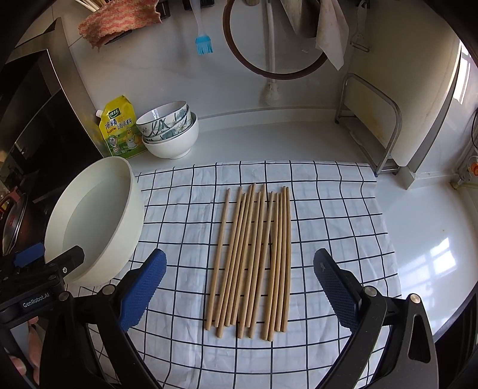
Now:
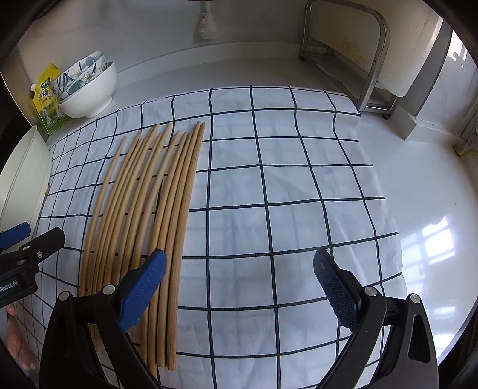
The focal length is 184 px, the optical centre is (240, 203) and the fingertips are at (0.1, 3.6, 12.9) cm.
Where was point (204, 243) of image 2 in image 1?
[300, 261]
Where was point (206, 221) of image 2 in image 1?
[300, 248]
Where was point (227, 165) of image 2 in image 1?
[307, 217]
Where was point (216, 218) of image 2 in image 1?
[305, 247]
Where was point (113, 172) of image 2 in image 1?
[227, 215]
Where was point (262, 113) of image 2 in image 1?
[321, 182]
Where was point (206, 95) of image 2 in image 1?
[288, 167]
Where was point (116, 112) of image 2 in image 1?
[214, 165]
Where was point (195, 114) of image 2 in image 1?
[281, 179]
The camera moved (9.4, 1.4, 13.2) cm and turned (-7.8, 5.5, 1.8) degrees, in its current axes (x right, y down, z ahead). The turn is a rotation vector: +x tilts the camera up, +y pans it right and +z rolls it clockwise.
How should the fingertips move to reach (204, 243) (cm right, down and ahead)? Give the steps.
Match in image 1: (300, 261)
Lens distortion: too large to triangulate
Estimated depth ≈ 13.6 cm
Right of the camera = (x - centre x) * depth / focal length = (204 - 240) * 13.6 / 184 = -2.7 cm
Down from the camera = (y - centre y) * depth / focal length = (243 - 203) * 13.6 / 184 = 3.0 cm
Offset = (right, down, depth) - fingertips = (-2.7, 3.0, 13.6) - (0.1, 3.6, 12.9) = (-2.8, -0.6, 0.7) cm
Between the fingers? maybe
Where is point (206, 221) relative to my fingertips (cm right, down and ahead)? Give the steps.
Match in image 1: (300, 248)
Lens distortion: too large to triangulate
Estimated depth ≈ 14.4 cm
Right of the camera = (x - centre x) * depth / focal length = (206 - 240) * 14.4 / 184 = -2.7 cm
Down from the camera = (y - centre y) * depth / focal length = (221 - 203) * 14.4 / 184 = 1.4 cm
Offset = (right, down, depth) - fingertips = (-2.7, 1.4, 14.4) - (0.1, 3.6, 12.9) = (-2.8, -2.2, 1.5) cm
Between the fingers? no
